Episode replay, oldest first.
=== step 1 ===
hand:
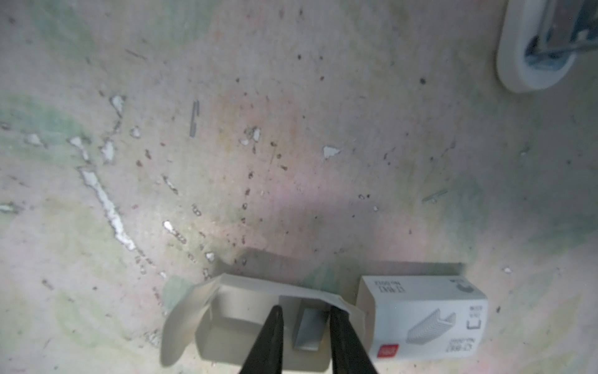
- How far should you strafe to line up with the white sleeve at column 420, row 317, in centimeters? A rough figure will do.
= right 5
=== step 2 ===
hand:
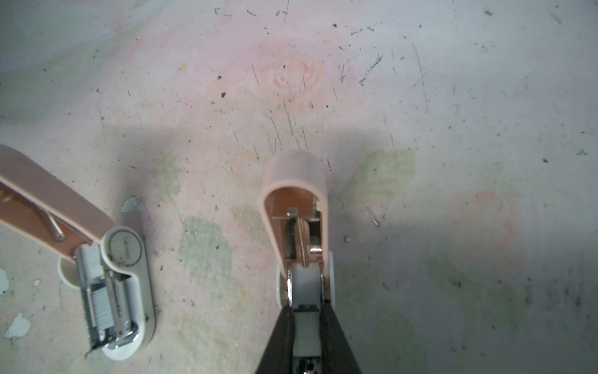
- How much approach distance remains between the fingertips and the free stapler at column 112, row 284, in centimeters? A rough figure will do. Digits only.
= 2
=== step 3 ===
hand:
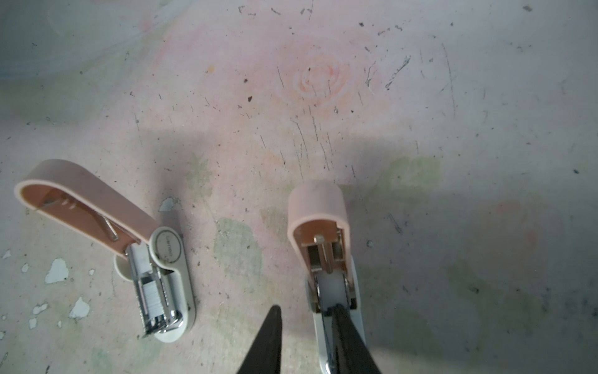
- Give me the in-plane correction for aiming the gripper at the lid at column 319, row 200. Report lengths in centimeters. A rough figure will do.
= right 1, up 5
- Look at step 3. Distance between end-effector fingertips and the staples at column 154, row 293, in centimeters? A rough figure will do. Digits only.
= 10
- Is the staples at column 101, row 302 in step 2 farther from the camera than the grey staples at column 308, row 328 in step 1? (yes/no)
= Yes.
